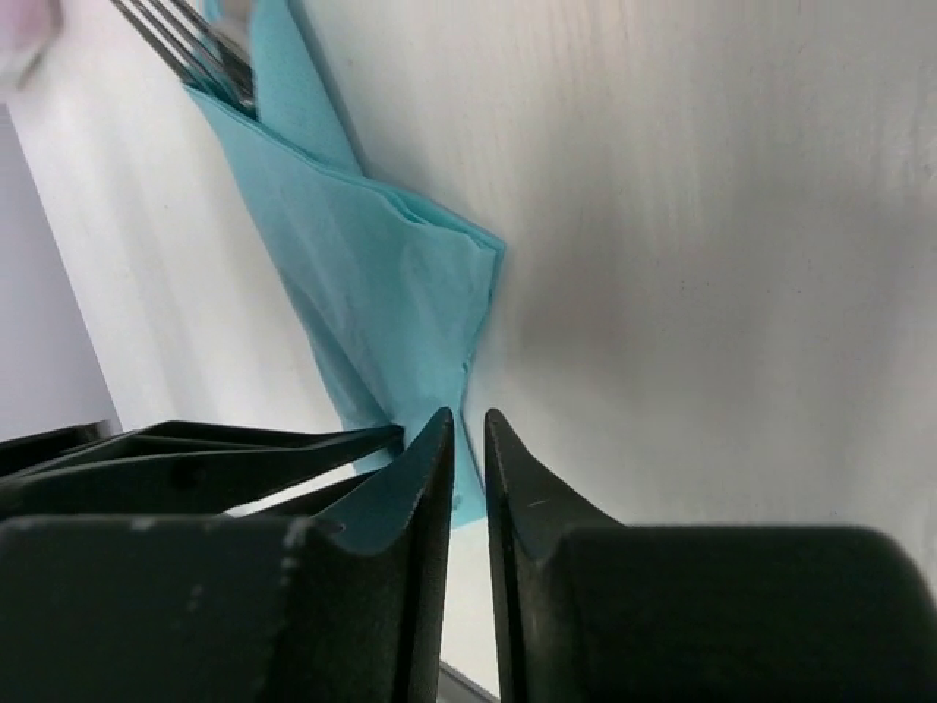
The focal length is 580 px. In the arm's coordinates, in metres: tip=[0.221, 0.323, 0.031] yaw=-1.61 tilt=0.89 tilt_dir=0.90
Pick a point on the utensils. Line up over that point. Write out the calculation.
Utensils: pixel (207, 50)
Spot straight below the gripper: (524, 393)
Offset right in the image ≈ -0.152 m
Offset up in the image ≈ 0.096 m
Image right, in the arm's axes = (cos(yaw), sin(yaw)) = (cos(-1.61), sin(-1.61)) = (-0.039, -0.999)
Image up, in the arm's axes = (-sin(yaw), cos(yaw)) = (0.999, -0.039)
Move = offset right × image right + offset up × image up = -0.152 × (-0.039, -0.999) + 0.096 × (0.999, -0.039) = (0.102, 0.148) m
New position = tip + move = (0.221, 0.323) + (0.102, 0.148) = (0.323, 0.471) m
Distance to move = √(0.102² + 0.148²) = 0.180 m
Already lined up (within 0.02 m)? 0.180 ≥ 0.02, so no
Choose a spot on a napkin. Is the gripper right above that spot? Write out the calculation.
Napkin: pixel (382, 280)
Spot straight below the gripper: (524, 393)
Offset right in the image ≈ -0.051 m
Offset up in the image ≈ 0.025 m
Image right, in the arm's axes = (cos(yaw), sin(yaw)) = (cos(-1.61), sin(-1.61)) = (-0.039, -0.999)
Image up, in the arm's axes = (-sin(yaw), cos(yaw)) = (0.999, -0.039)
Move = offset right × image right + offset up × image up = -0.051 × (-0.039, -0.999) + 0.025 × (0.999, -0.039) = (0.027, 0.050) m
New position = tip + move = (0.221, 0.323) + (0.027, 0.050) = (0.248, 0.373) m
Distance to move = √(0.027² + 0.050²) = 0.057 m
Lined up (within 0.02 m)? 0.057 ≥ 0.02, so no
